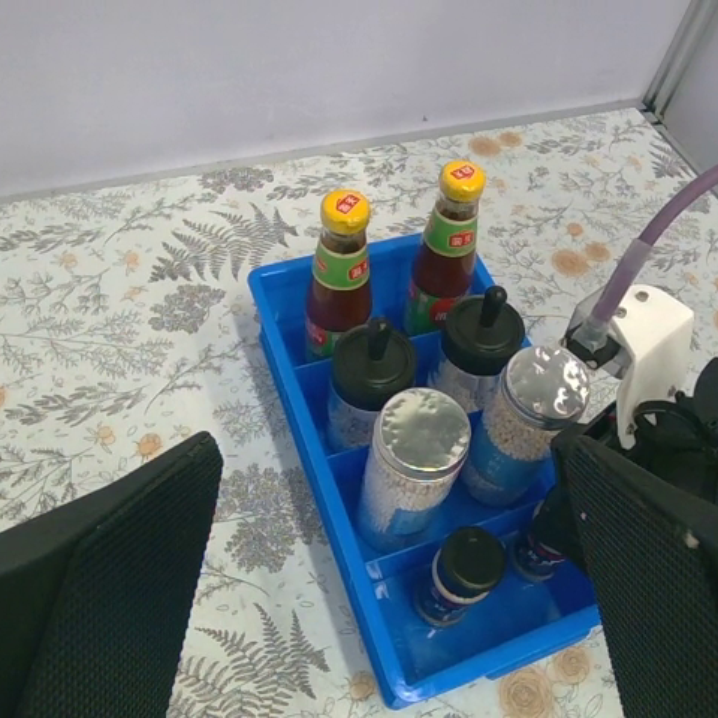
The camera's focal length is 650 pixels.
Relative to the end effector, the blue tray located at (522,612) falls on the right.
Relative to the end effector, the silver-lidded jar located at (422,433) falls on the right.
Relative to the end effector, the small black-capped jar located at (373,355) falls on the left.
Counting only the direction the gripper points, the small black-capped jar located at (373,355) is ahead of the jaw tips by 21 cm.
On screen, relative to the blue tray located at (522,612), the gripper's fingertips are higher.
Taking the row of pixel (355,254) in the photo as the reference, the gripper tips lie below it.
